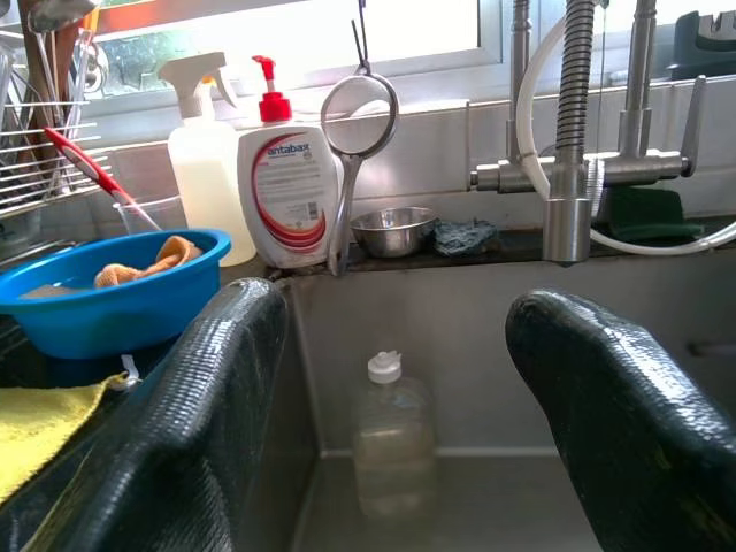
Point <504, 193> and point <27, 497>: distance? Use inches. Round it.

15 in

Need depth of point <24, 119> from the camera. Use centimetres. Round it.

39 cm

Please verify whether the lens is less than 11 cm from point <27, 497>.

no

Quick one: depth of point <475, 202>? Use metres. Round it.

0.45 m

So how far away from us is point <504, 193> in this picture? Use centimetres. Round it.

41 cm

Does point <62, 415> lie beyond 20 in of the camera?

no

